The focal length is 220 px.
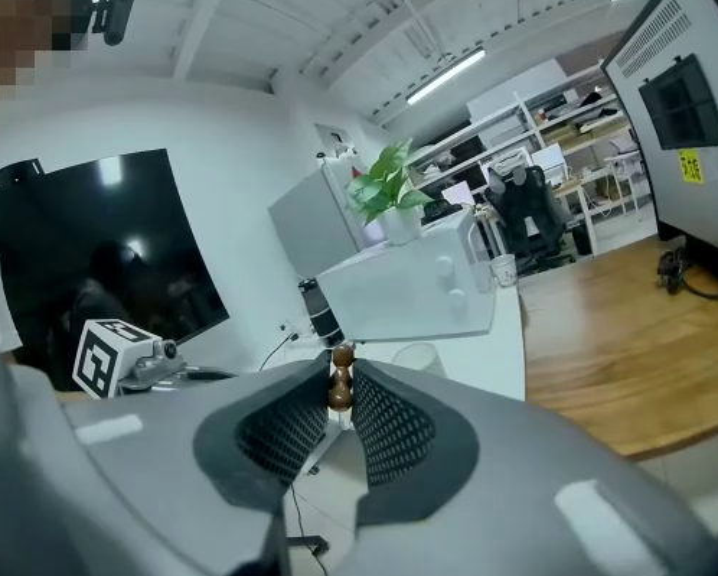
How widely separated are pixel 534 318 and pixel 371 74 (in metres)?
3.15

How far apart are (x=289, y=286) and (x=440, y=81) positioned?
9.960 feet

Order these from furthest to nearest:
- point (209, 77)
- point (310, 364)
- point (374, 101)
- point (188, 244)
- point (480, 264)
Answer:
point (374, 101), point (209, 77), point (188, 244), point (480, 264), point (310, 364)

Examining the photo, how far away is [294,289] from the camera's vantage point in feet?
4.51

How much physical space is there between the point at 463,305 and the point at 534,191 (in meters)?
1.62

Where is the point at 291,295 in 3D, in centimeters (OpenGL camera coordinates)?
(-42.4, -5.1, -134.8)

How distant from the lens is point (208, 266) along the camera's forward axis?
0.99 meters

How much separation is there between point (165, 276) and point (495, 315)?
0.97 metres

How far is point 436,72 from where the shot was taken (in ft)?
7.38

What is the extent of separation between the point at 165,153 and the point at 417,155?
12.042 feet

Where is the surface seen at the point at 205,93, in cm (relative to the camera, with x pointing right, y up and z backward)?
(-112.0, 139.4, -98.6)

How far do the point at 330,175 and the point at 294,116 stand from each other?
1.19m

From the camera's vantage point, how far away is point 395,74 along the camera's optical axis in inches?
83.26

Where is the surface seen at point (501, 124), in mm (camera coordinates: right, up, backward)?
(2489, 2667, -2740)

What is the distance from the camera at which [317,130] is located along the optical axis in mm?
1572

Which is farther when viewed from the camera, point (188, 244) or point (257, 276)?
point (257, 276)

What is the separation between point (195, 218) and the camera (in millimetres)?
947

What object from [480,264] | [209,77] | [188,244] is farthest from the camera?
[209,77]

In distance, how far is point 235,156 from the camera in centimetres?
115.1

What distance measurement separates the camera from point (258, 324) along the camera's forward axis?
115.7cm

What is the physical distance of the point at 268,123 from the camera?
1392 millimetres

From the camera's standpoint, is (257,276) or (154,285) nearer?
(154,285)
